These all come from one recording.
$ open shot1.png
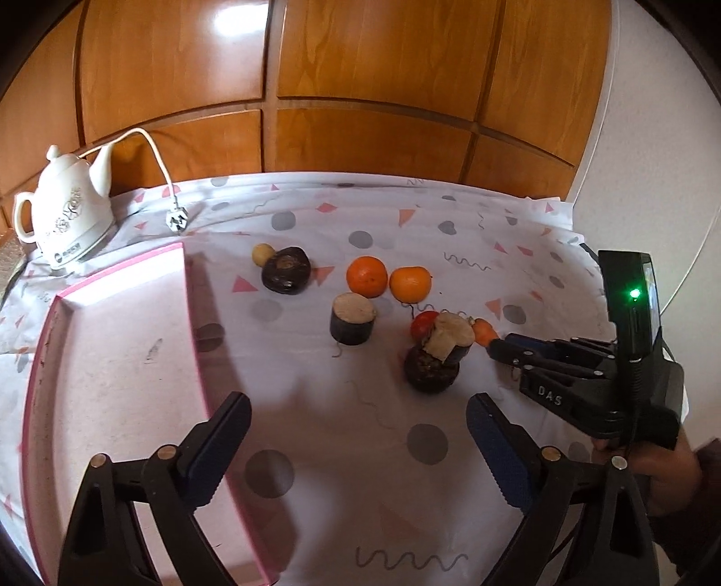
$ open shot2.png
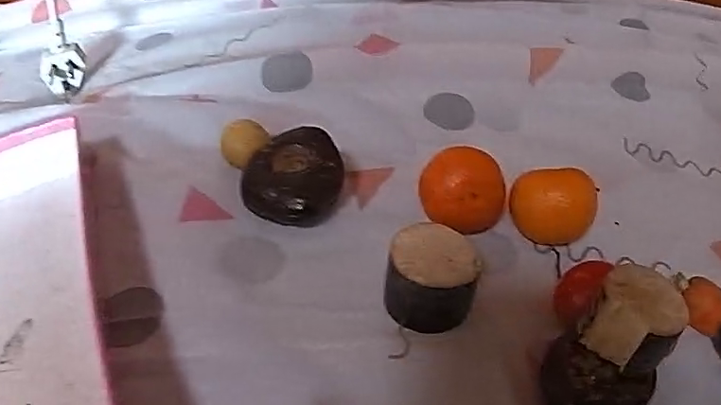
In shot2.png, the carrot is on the right.
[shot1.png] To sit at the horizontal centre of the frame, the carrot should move left.
